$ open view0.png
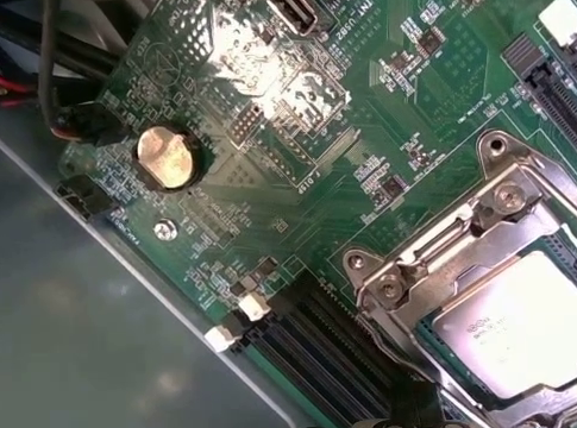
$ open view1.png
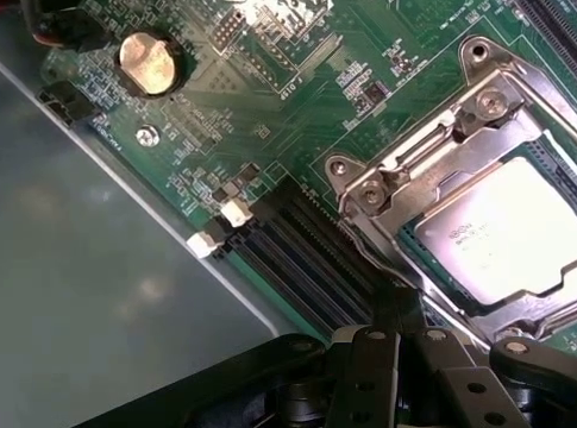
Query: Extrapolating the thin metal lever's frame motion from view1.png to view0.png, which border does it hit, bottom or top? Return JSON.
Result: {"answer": "bottom"}
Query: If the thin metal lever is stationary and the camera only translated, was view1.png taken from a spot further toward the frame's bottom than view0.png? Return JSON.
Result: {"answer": "yes"}
